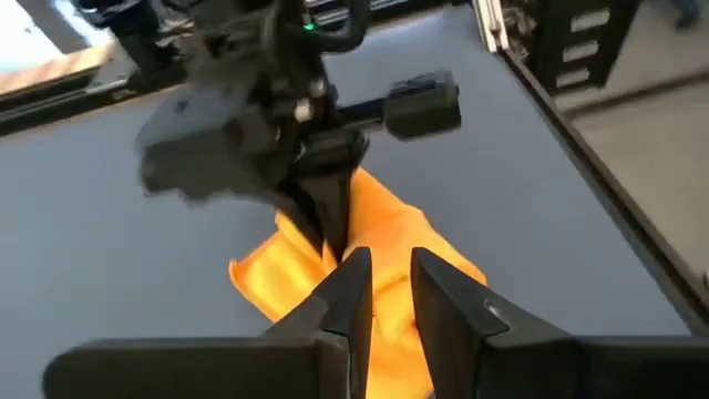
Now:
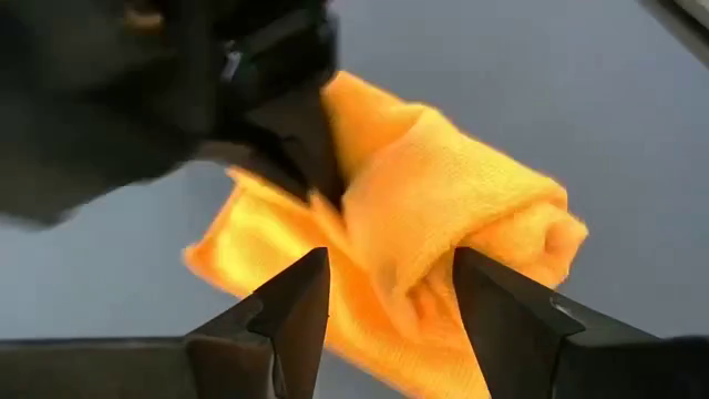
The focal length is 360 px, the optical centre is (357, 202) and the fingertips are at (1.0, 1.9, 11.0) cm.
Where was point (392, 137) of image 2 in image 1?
[388, 219]
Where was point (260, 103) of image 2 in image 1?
[308, 177]
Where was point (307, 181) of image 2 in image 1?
[323, 236]
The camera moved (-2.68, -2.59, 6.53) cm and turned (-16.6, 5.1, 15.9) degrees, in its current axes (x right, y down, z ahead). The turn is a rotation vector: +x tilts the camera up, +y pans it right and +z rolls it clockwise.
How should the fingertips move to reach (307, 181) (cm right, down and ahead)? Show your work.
In image 1: (323, 236)
Lens distortion: small
With the camera's turn undone = (323, 236) rotated by (16.6, -5.1, -15.9) degrees = (286, 145)
Parallax in y = 145 - 181 = -36 px
Pixels from centre = 145 - 202 = -57 px
Depth = (focal length · move down - pixels from centre · move ahead) / parallax = (360 · (-2.59) - (-57) · 6.53) / (-36) = (-932.4 - (-372.21)) / (-36) = -560.19 / (-36) = 15.6 cm
Right of the camera = (x - centre x) · depth / focal length = (307 - 357) · 15.6 / 360 = -2.2 cm
Down from the camera = (y - centre y) · depth / focal length = (181 - 202) · 15.6 / 360 = -0.9 cm
From the fingertips = (right, down, depth) - fingertips = (-2.2, -0.9, 15.6) - (1.0, 1.9, 11.0) = (-3.2, -2.8, 4.6) cm
Between the fingers? no
